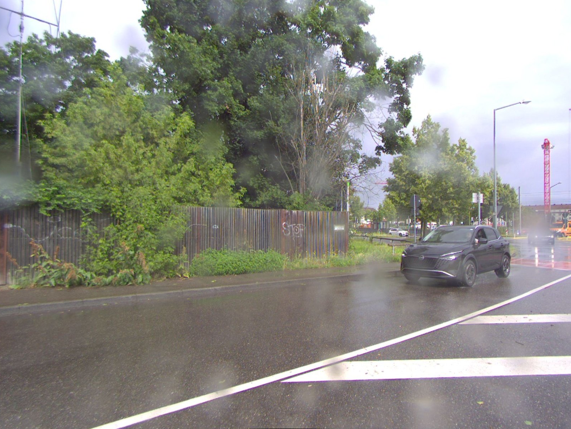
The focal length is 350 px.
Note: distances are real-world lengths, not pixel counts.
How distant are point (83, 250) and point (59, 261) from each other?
1.93 ft

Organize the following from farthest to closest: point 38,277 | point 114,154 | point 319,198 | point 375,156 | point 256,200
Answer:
point 375,156
point 256,200
point 319,198
point 114,154
point 38,277

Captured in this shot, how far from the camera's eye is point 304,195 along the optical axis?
14.4 m

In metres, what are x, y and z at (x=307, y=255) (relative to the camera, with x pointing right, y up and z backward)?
(0.85, -1.47, -13.33)

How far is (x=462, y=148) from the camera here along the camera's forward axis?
1152 inches

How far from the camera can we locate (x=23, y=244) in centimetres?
860

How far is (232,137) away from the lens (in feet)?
55.4

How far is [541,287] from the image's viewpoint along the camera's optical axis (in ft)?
27.5

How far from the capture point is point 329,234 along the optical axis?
1419cm

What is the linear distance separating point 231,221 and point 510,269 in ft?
30.2

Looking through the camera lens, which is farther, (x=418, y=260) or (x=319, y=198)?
(x=319, y=198)

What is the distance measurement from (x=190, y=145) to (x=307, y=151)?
231 inches

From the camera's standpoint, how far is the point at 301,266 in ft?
40.5

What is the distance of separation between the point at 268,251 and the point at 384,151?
40.9ft

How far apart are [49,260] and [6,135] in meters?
19.4

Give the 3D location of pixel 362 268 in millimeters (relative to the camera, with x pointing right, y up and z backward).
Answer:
(2627, -1748, -11863)

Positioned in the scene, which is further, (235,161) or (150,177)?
(235,161)

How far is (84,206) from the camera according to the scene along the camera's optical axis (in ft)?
30.5

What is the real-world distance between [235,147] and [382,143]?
9.72 m

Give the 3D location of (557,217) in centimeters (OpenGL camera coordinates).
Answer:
(4253, -38, -5441)

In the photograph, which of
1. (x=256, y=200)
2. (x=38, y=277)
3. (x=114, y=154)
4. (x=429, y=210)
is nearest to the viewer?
(x=38, y=277)

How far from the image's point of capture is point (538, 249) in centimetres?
3263

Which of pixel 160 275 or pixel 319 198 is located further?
pixel 319 198
